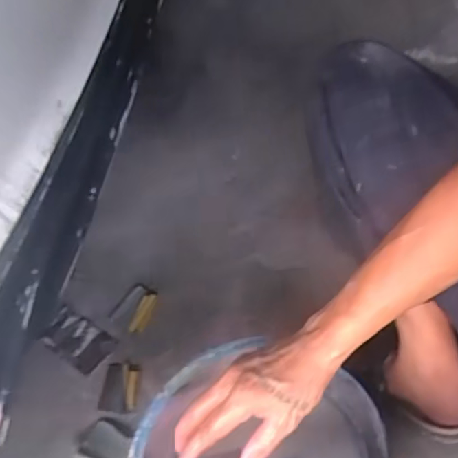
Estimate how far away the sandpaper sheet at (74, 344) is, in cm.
84.2
